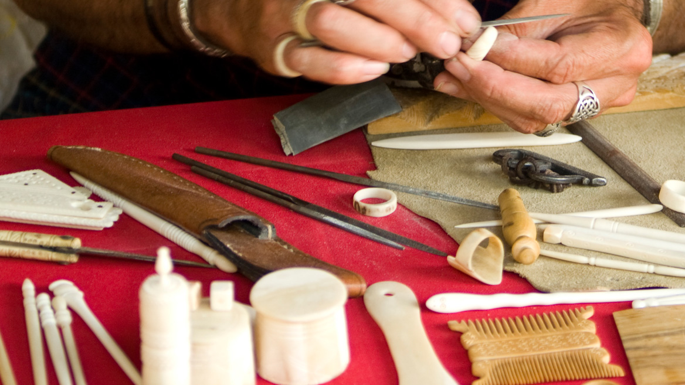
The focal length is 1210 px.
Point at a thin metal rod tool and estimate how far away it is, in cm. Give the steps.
Location: (348, 177)
Edge pixels: (195, 149), (496, 207)
Size in the image = √((496 − 195)² + (207 − 149)²) = 307 px
Actual size ≈ 18.1 cm
Distance = focal length × actual size / size in the image = 1210 × 18.1 / 307 = 71.3 cm
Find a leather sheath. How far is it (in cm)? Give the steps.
Location: (197, 212)
Edge pixels: (54, 146), (363, 291)
Size in the image = √((363 − 54)² + (291 − 146)²) = 341 px
Actual size ≈ 18.2 cm
Distance = focal length × actual size / size in the image = 1210 × 18.2 / 341 = 64.6 cm
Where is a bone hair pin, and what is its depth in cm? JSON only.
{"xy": [538, 299], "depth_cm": 60.9}
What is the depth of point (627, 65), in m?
0.738
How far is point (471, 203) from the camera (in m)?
0.690
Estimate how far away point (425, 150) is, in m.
0.748
